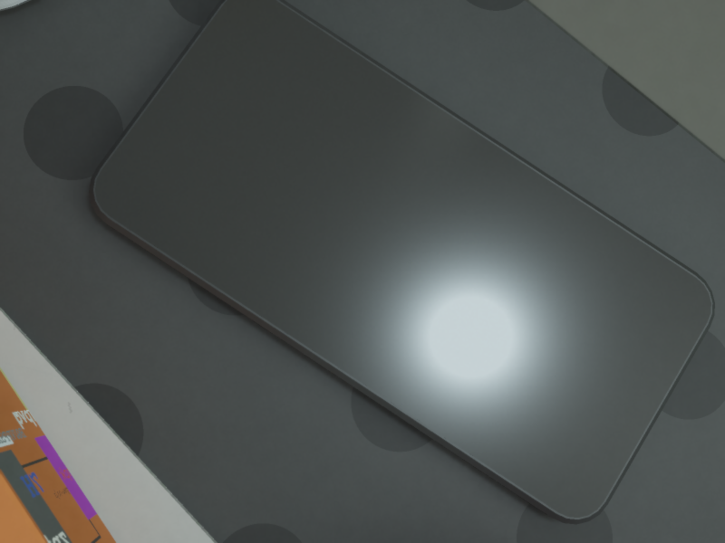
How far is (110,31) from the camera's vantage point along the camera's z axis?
219 mm

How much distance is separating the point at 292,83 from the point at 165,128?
0.117 ft

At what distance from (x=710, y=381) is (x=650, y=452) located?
0.027 metres

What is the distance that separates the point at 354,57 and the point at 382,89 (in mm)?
12

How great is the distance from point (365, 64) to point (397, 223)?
4.5cm

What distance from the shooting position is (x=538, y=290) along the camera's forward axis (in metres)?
0.211

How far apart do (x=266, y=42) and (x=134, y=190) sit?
0.176 ft

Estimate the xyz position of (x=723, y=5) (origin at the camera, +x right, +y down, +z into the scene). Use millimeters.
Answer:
(513, -378, 1122)

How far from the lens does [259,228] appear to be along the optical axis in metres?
0.207

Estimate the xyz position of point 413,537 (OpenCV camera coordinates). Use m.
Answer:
(0.014, 0.070, 0.209)

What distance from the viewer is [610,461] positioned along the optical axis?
0.680 feet

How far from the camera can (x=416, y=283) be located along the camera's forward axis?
0.209m

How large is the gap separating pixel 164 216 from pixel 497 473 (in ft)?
0.359

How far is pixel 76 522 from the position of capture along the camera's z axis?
0.183 m

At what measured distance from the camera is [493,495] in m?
0.212

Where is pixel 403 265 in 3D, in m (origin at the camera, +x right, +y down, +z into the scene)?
(0.011, -0.002, 0.209)

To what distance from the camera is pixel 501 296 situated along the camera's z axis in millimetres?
210

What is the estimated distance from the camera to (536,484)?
20.5cm
